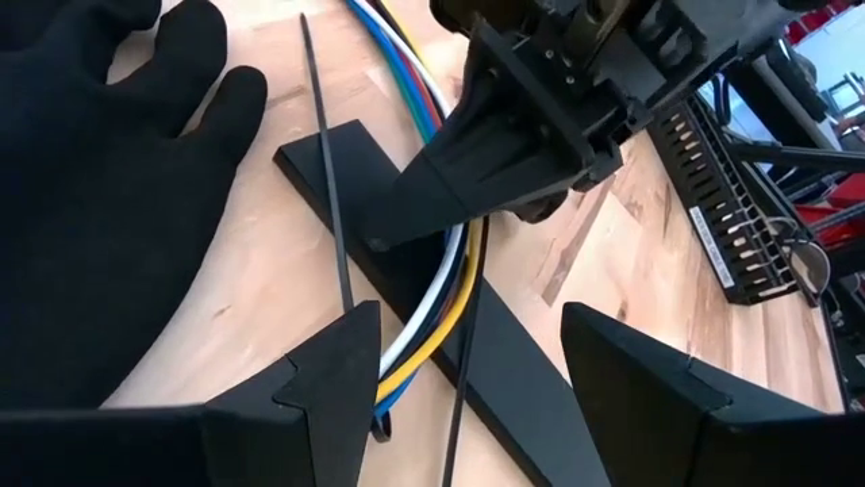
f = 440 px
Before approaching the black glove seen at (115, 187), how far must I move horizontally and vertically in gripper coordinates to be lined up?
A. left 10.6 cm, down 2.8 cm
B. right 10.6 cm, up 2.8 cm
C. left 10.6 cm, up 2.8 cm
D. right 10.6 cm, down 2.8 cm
C.
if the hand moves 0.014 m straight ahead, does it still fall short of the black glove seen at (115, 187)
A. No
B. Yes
B.
